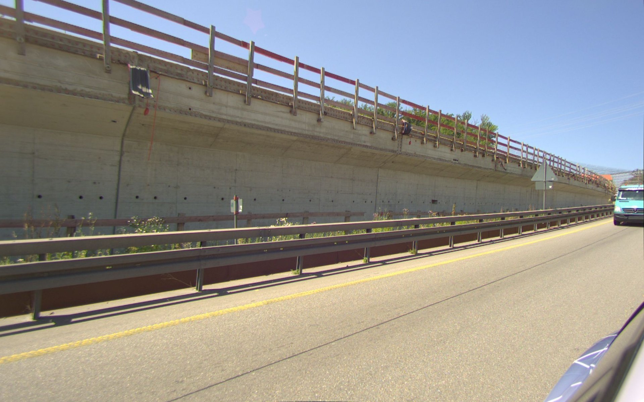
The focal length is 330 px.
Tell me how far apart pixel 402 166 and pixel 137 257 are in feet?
38.9

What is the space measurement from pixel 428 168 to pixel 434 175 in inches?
50.6

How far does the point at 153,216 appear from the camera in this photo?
29.0ft

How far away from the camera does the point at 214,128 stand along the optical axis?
9.06m

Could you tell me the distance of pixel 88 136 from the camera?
786 centimetres

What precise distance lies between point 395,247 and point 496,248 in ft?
9.83

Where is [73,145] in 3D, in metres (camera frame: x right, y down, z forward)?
(-5.64, -1.15, 7.67)

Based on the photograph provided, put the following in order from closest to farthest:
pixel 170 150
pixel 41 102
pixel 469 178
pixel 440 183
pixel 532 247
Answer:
pixel 41 102
pixel 170 150
pixel 532 247
pixel 440 183
pixel 469 178

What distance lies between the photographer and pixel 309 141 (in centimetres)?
1108

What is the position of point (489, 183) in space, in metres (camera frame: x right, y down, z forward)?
(11.58, -0.88, 22.44)

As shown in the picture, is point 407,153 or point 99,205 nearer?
point 99,205

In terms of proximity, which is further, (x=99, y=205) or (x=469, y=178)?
(x=469, y=178)

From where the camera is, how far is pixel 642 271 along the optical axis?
6.92 meters

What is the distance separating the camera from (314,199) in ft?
40.7

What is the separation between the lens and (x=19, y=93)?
253 inches

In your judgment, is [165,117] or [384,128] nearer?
[165,117]

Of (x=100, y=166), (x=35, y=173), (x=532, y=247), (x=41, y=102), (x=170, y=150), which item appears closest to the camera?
(x=41, y=102)

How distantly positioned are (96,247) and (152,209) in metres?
4.72

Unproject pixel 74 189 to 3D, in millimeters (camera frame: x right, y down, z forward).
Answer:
(-5656, -174, 7763)

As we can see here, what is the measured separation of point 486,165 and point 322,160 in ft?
39.2

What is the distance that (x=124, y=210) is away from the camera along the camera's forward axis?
331 inches

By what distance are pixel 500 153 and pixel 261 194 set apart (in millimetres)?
16723

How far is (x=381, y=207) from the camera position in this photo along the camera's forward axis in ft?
49.3
